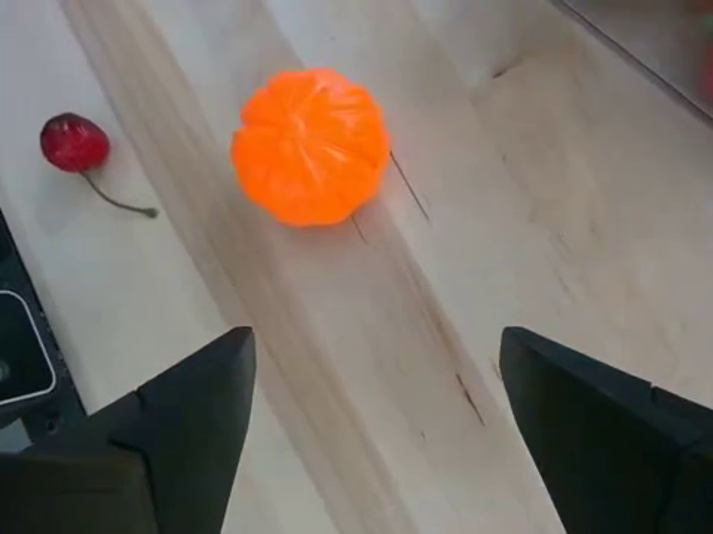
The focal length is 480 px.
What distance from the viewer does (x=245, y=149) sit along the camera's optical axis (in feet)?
0.49

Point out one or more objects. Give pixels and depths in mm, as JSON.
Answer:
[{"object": "orange fruit", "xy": [311, 147], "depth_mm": 144}]

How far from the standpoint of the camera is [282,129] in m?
0.14

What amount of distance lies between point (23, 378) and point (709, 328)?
0.23 m

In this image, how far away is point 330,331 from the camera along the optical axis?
17.5 cm

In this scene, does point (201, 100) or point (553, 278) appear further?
point (201, 100)

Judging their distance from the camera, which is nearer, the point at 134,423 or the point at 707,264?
the point at 134,423

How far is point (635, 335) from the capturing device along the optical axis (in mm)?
160

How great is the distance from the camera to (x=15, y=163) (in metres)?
0.20

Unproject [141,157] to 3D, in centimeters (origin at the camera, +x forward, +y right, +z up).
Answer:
(19.3, -8.7, 4.4)

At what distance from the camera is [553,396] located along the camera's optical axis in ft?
0.29

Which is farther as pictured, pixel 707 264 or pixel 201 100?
pixel 201 100

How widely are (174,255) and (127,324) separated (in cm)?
3.3

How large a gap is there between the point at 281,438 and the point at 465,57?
0.15m

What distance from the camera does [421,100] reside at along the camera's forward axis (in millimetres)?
178

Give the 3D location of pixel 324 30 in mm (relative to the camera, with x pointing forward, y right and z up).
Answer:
(186, -12, 91)

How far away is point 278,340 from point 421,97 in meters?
0.10

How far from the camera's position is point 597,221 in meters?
0.17
